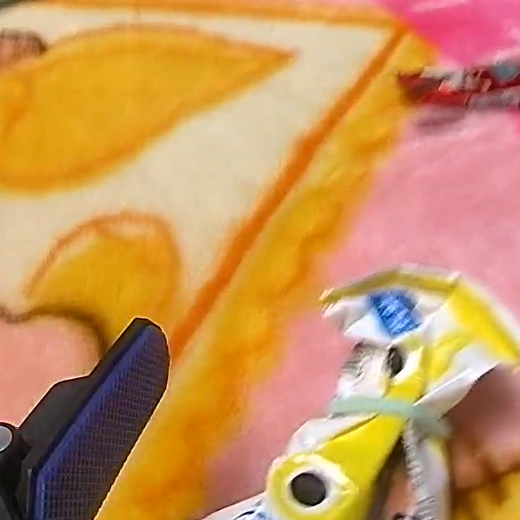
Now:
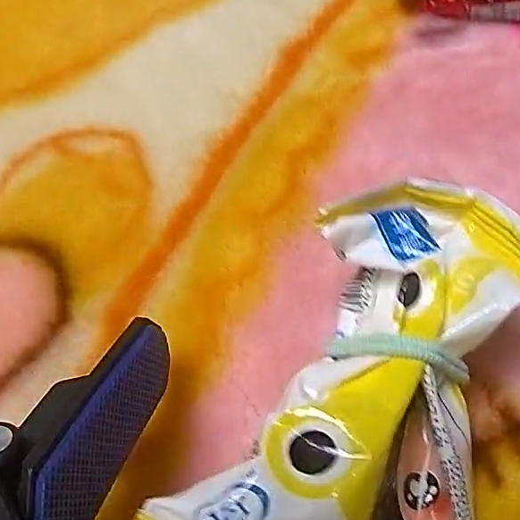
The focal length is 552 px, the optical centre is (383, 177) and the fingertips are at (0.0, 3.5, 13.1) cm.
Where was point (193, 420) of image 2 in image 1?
[214, 464]
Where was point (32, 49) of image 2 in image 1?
[70, 137]
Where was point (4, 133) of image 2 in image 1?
[49, 215]
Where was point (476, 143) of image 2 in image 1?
[470, 226]
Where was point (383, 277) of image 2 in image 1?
[376, 350]
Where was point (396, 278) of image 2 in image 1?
[384, 351]
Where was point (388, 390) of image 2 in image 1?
[373, 441]
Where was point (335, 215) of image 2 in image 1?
[336, 297]
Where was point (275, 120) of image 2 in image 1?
[289, 208]
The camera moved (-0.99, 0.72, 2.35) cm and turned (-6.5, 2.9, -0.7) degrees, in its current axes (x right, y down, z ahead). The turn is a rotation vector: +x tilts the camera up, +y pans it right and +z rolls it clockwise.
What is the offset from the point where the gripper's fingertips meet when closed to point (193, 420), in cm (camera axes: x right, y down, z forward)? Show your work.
Same point in image 1: (214, 464)
Lens distortion: too large to triangulate
Depth ≈ 11.3 cm
Right of the camera ≈ -4.4 cm
Down from the camera ≈ 5.6 cm
From the fingertips = (right, down, depth) − fingertips = (-4.4, 5.6, 11.3) − (0.0, 3.5, 13.1) = (-4.4, 2.1, -1.8) cm
Between the fingers? maybe
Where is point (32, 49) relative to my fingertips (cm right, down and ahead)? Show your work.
Same point in image 1: (70, 137)
Lens distortion: too large to triangulate
Depth ≈ 17.6 cm
Right of the camera ≈ -13.4 cm
Down from the camera ≈ -4.9 cm
From the fingertips = (right, down, depth) − fingertips = (-13.4, -4.9, 17.6) − (0.0, 3.5, 13.1) = (-13.4, -8.4, 4.5) cm
Between the fingers? no
